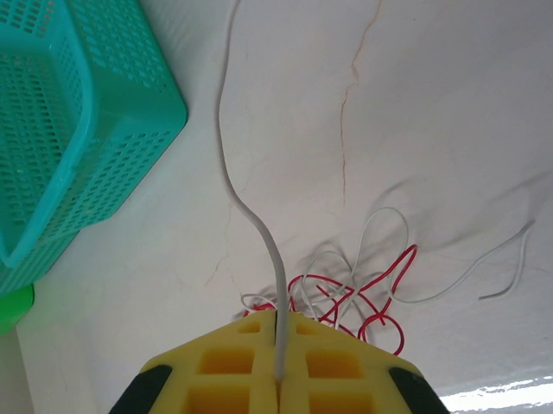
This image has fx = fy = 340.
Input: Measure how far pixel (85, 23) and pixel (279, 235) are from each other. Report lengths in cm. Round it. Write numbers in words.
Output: twenty centimetres
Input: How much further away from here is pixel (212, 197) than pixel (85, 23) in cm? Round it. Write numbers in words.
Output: six centimetres
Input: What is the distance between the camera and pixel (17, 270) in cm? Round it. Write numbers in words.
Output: forty-five centimetres
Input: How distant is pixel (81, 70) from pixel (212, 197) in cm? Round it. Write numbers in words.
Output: thirteen centimetres
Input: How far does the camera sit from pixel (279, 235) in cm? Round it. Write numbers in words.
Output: twenty-five centimetres
